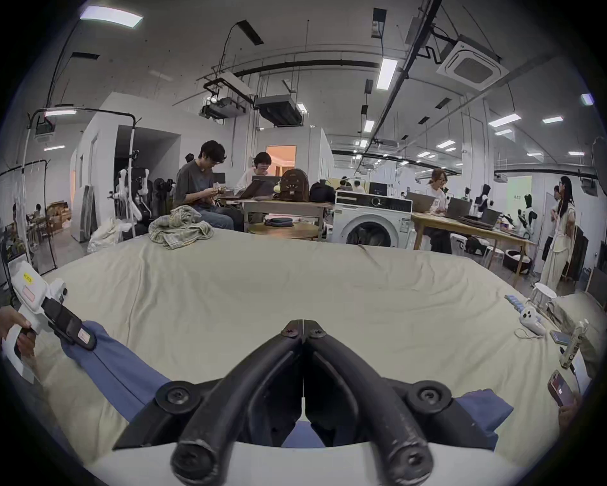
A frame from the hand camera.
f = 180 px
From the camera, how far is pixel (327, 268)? 61.6 cm
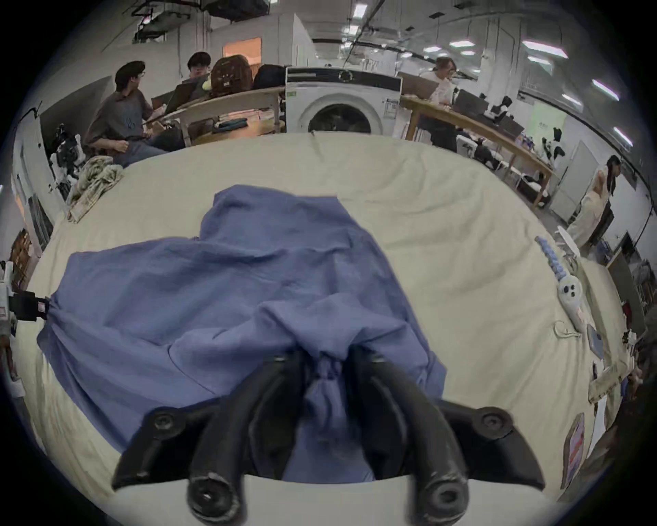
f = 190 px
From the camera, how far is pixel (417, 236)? 24.1 cm
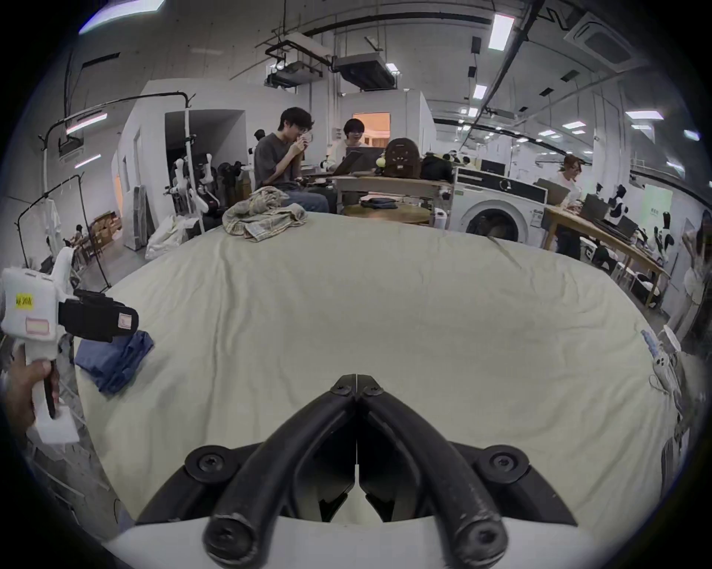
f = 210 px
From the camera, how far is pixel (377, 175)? 122.5 cm
